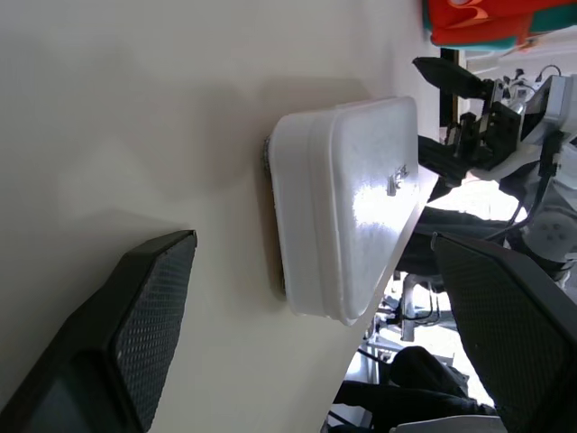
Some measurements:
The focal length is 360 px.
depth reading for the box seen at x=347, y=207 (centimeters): 12
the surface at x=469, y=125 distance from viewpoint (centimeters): 29
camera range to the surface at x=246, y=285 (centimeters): 13
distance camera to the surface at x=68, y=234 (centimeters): 7
